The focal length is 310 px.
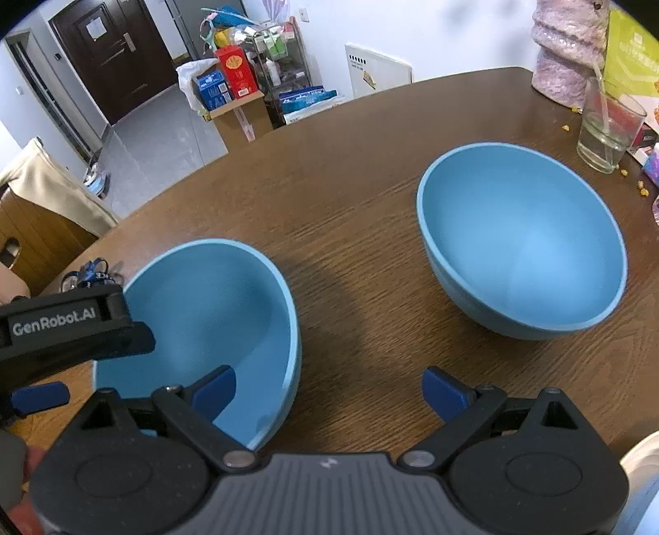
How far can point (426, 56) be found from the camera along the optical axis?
0.647 metres

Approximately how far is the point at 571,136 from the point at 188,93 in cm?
194.7

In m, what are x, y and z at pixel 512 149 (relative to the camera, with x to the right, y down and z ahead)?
(0.135, -0.110, 0.179)

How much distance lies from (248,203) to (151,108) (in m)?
3.977

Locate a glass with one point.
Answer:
[610,124]

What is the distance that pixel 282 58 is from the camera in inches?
50.35

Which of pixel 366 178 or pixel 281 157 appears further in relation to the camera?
pixel 281 157

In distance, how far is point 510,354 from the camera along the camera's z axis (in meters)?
0.184

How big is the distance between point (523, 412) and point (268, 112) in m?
1.848

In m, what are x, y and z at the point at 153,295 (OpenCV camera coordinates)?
(-0.128, -0.001, 0.197)

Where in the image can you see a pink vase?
(569, 54)

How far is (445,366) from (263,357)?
0.124 m

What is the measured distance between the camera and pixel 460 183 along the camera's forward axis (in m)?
0.196

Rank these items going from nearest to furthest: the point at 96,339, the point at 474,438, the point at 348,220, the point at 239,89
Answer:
the point at 474,438
the point at 96,339
the point at 348,220
the point at 239,89

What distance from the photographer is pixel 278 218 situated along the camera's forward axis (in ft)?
0.921

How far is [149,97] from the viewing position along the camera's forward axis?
2936 millimetres

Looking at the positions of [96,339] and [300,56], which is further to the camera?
[300,56]

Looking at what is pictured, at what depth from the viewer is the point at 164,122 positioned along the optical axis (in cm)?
235.5

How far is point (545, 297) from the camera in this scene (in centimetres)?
18.8
